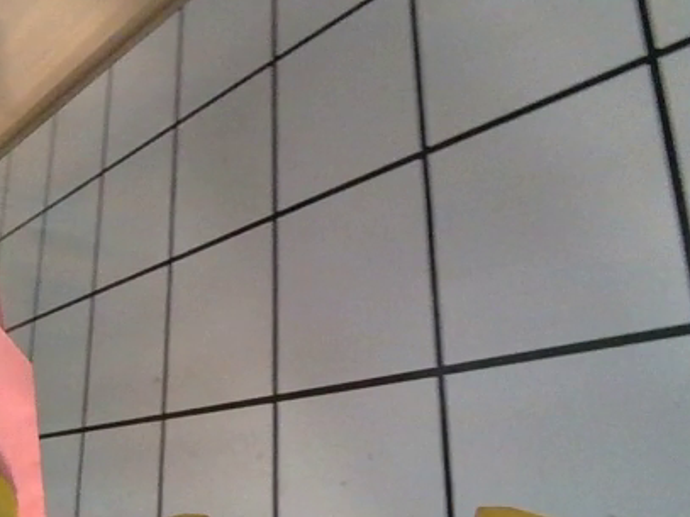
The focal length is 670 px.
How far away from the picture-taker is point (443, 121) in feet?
1.004

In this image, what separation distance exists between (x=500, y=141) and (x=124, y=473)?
11.97 inches

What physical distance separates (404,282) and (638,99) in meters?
0.117

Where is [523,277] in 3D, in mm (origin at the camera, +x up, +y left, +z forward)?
(-7, -68, 260)

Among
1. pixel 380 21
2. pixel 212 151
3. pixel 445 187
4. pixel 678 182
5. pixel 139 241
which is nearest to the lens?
pixel 678 182

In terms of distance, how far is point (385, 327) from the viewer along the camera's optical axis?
0.984 ft

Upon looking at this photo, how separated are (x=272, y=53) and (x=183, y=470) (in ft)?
0.824

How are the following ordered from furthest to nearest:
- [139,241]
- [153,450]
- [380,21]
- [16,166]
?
[16,166] → [139,241] → [153,450] → [380,21]

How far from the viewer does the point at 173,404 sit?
0.394 m

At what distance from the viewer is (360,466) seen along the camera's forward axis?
29.0 cm

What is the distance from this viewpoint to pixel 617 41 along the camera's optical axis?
0.849 feet

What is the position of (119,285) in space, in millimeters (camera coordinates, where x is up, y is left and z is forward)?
(-19, 160, 469)

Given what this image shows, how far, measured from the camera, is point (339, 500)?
0.962 feet

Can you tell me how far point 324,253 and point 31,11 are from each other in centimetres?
37.0

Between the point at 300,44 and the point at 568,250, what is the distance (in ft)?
0.711

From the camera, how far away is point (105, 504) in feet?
1.374

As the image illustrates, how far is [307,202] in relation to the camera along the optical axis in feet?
1.174

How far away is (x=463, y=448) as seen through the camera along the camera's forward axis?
10.21 inches

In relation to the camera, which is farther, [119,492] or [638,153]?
[119,492]

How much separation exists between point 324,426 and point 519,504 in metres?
0.102

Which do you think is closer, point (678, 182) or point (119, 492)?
point (678, 182)

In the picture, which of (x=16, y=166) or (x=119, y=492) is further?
(x=16, y=166)

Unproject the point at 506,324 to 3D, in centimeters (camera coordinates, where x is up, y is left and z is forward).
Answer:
(-2.6, -6.2, 26.0)
